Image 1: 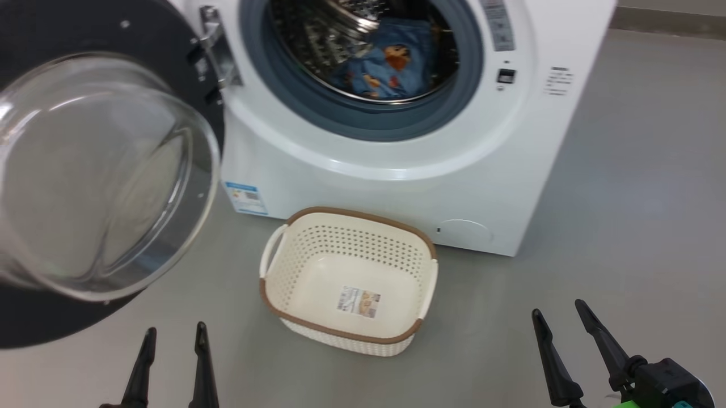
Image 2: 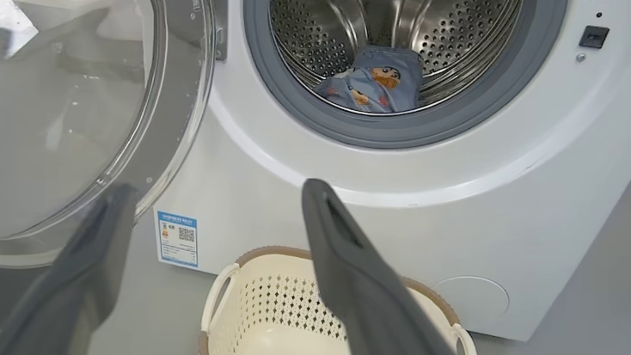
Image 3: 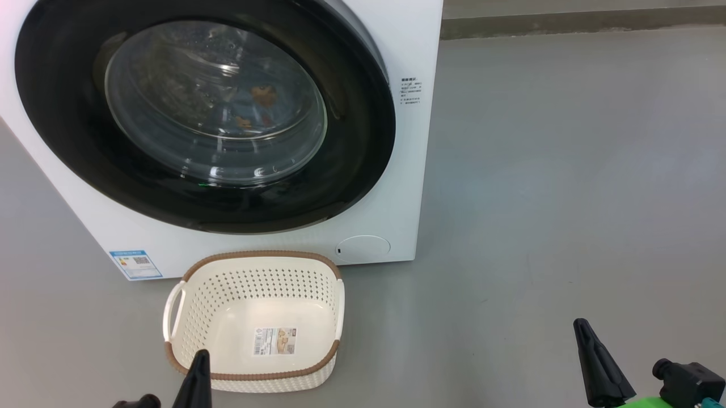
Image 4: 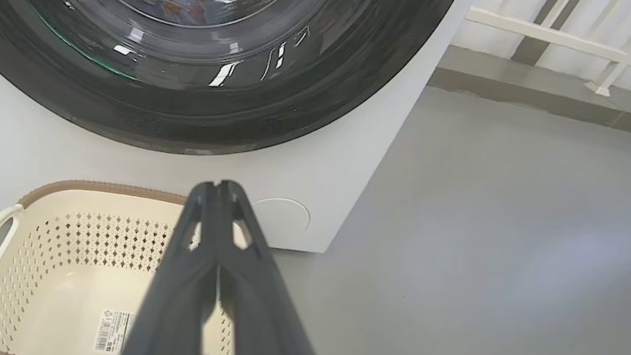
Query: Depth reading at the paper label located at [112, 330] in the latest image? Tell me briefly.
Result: Roughly 46.7 cm.
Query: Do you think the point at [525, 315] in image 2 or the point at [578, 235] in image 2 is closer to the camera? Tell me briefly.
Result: The point at [578, 235] in image 2, I think.
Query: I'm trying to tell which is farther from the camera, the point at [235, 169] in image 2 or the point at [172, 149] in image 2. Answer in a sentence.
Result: The point at [235, 169] in image 2 sits farther back.
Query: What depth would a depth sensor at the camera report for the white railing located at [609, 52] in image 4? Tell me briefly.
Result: Roughly 138.1 cm from the viewpoint.
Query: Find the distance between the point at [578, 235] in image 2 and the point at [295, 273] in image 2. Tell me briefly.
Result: Close to 33.1 cm.
